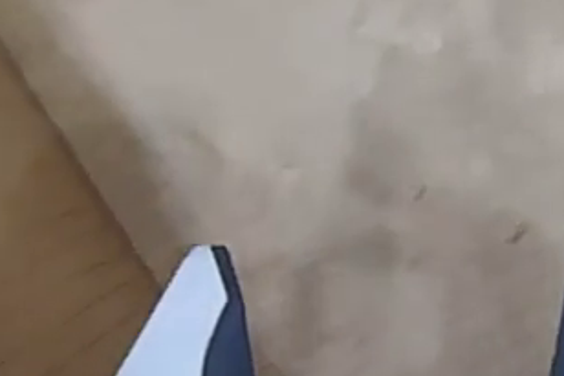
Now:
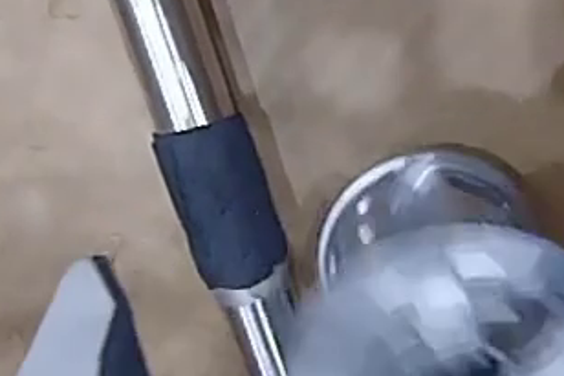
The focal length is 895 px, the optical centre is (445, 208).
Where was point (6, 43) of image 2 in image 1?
[517, 41]
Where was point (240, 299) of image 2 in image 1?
out of view
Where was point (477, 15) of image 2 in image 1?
out of view
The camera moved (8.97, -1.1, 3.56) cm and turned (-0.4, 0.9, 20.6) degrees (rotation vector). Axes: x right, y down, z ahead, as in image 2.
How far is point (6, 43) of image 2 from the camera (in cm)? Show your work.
In image 1: (517, 41)
Lens distortion: small
Without the rotation = (517, 41) rotated by (0.4, -0.9, -20.6) degrees = (439, 23)
Parallax in x = 439 − 6 = 433 px
Pixels from centre = 439 − 445 = -6 px
Depth = (focal length × move right − pixels from centre × move ahead) ÷ parallax = (895 × 8.97 − (-6) × 3.56) ÷ 433 = (8028.15 − (-21.36)) ÷ 433 = 8049.51 ÷ 433 = 18.6 cm
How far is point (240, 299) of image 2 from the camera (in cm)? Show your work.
In image 1: out of view, so can't triangulate
Depth by eye ≈ 18.7 cm
